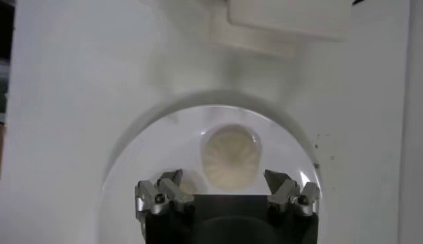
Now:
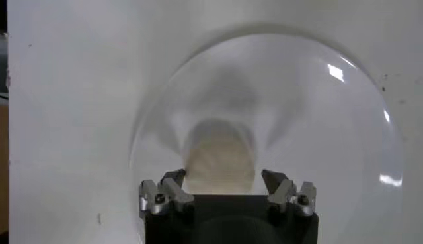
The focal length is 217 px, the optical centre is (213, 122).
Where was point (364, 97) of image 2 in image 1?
[296, 155]
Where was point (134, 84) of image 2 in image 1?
[99, 138]
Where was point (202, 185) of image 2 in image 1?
hidden
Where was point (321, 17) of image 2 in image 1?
[262, 86]
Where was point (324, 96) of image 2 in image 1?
[263, 152]
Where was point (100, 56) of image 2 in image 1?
[71, 114]
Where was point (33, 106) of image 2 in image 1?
[8, 154]
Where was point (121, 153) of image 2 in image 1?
[84, 197]
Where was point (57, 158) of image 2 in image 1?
[26, 200]
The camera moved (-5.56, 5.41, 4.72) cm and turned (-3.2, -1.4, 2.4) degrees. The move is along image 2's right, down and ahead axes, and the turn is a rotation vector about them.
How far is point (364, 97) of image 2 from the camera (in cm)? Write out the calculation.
Same point in image 1: (296, 155)
Lens distortion: small
With the camera's turn undone = (296, 155) rotated by (3.2, 1.4, -2.4) degrees = (303, 139)
Disparity in x = 303 - 364 = -61 px
Pixels from centre = 303 - 213 = 90 px
Depth = (focal length * move right - pixels from centre * move ahead) / disparity = (217 * (-5.56) - 90 * 4.72) / (-61) = (-1206.52 - 424.8) / (-61) = -1631.32 / (-61) = 26.7 cm
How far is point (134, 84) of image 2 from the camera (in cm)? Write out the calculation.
Same point in image 1: (99, 138)
Lens distortion: small
With the camera's turn undone = (99, 138) rotated by (3.2, 1.4, -2.4) degrees = (107, 130)
Disparity in y = 130 - 84 = 46 px
Pixels from centre = 130 - 122 = 8 px
Depth = (focal length * move down - pixels from centre * move ahead) / disparity = (217 * 5.41 - 8 * 4.72) / 46 = (1173.97 - 37.76) / 46 = 1136.21 / 46 = 24.7 cm
